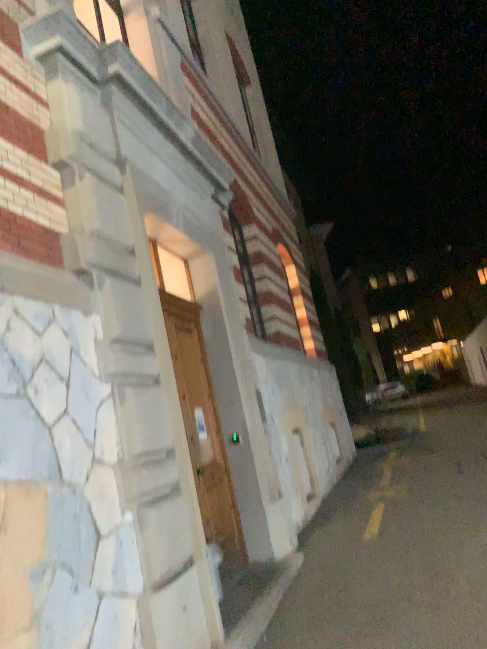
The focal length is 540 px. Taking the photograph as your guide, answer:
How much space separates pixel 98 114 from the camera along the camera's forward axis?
4219 millimetres

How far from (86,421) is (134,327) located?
0.93 meters

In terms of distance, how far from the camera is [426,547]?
4855 millimetres

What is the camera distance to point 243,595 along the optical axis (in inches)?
168

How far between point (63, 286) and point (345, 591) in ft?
10.6

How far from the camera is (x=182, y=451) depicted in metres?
4.00

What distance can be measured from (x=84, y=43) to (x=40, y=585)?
3.69 meters

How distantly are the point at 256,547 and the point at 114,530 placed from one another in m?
2.16

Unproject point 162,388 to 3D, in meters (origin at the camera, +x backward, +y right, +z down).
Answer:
(-3.93, -0.58, 0.51)

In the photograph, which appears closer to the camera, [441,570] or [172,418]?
[172,418]

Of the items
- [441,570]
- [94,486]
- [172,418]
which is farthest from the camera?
[441,570]

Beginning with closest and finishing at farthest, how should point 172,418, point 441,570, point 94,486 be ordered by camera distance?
point 94,486 → point 172,418 → point 441,570

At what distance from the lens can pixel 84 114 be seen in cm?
408

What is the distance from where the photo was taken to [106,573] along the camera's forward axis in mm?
2939

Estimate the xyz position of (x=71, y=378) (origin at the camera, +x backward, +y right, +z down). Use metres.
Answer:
(-3.11, -0.99, 0.35)

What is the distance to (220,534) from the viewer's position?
15.0 ft

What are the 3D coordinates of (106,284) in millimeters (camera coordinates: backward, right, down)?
(-3742, -939, -232)

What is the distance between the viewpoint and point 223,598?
4184 mm

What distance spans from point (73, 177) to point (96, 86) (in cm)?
94

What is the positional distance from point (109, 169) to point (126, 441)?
2066 mm

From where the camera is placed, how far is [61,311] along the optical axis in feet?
10.5
